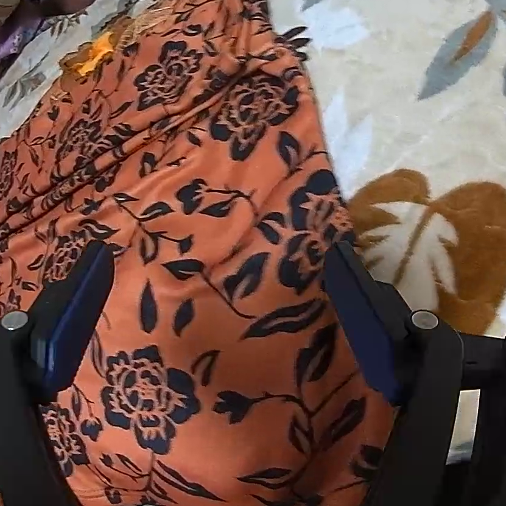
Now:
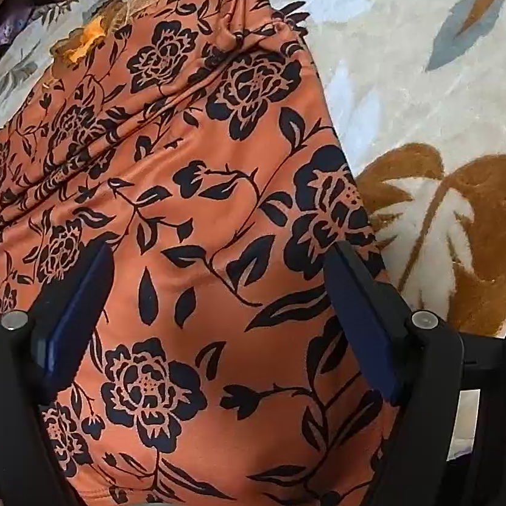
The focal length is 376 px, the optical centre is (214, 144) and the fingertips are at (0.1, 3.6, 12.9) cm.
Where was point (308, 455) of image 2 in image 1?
[294, 459]
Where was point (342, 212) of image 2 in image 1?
[332, 233]
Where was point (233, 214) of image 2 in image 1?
[231, 231]
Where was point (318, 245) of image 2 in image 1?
[309, 263]
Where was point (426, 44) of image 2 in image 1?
[419, 73]
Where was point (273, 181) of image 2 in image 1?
[269, 202]
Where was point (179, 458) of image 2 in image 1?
[173, 460]
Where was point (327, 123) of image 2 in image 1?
[322, 149]
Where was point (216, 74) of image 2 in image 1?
[219, 96]
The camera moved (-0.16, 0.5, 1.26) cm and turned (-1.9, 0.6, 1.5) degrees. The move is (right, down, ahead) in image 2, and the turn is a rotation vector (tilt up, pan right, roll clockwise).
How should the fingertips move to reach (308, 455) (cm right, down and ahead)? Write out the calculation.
In image 1: (294, 459)
Lens distortion: too large to triangulate
Depth by eye ≈ 11.8 cm
Right of the camera ≈ 4.1 cm
Down from the camera ≈ 13.6 cm
From the fingertips = (right, down, depth) − fingertips = (4.1, 13.6, 11.8) − (0.1, 3.6, 12.9) = (4.0, 10.0, -1.1) cm
Is that point where the fingertips would close? no
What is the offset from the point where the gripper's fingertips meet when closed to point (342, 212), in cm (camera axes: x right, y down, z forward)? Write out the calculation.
In image 1: (332, 233)
Lens distortion: small
With the camera's turn undone = (332, 233) rotated by (1.9, -0.6, -1.5) degrees = (329, 217)
Shift in x = 329 − 342 = -13 px
Pixels from centre = 329 − 214 = 115 px
Depth = (focal length × move right − pixels from centre × move ahead) / shift = (376 × (-0.16) − 115 × 1.26) / (-13) = (-60.16 − 144.9) / (-13) = -205.06 / (-13) = 15.8 cm
Right of the camera ≈ 5.7 cm
Down from the camera ≈ 3.0 cm
From the fingertips = (right, down, depth) − fingertips = (5.7, 3.0, 15.8) − (0.1, 3.6, 12.9) = (5.6, -0.6, 2.9) cm
Is that point where the fingertips would close? no
